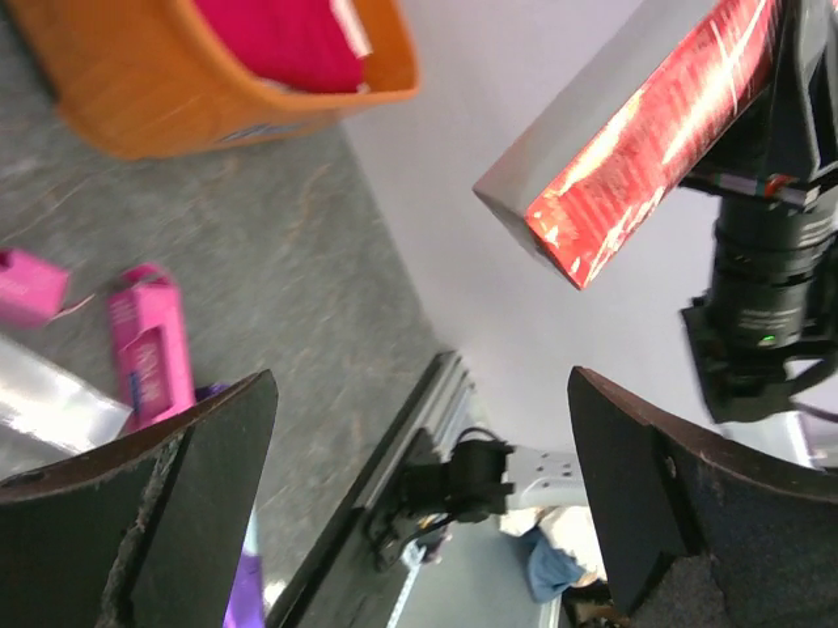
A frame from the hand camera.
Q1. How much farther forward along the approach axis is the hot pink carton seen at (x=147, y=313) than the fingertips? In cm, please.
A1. 15.7 centimetres

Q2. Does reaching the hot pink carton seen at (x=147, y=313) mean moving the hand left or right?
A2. Left

